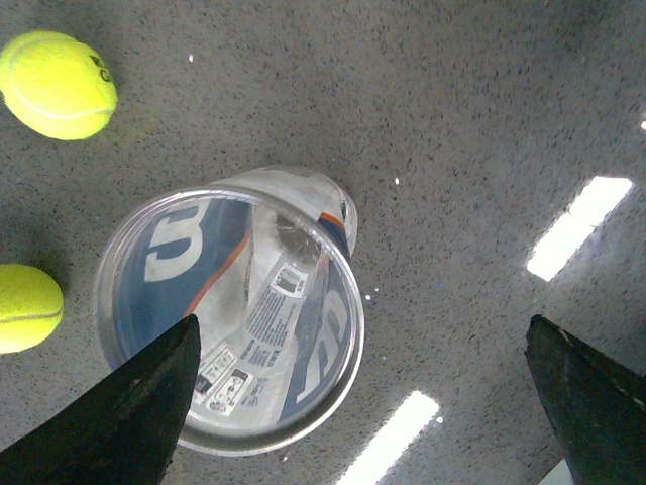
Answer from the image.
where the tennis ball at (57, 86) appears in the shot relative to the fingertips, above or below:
Above
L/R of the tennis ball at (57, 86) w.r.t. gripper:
Left
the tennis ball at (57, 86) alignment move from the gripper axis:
18 centimeters left and 3 centimeters up
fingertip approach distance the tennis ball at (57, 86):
19 centimeters
